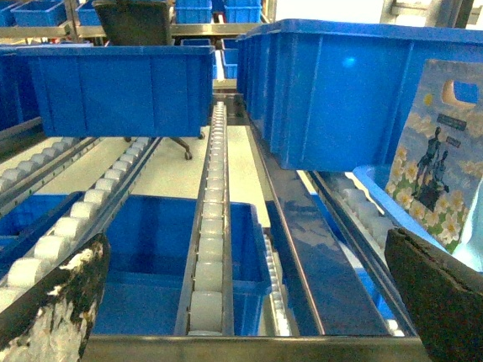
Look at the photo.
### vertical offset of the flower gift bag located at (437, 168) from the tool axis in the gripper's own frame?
7.7 centimeters down

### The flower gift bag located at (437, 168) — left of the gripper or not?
nope

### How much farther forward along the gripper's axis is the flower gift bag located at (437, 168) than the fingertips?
17.1 centimeters

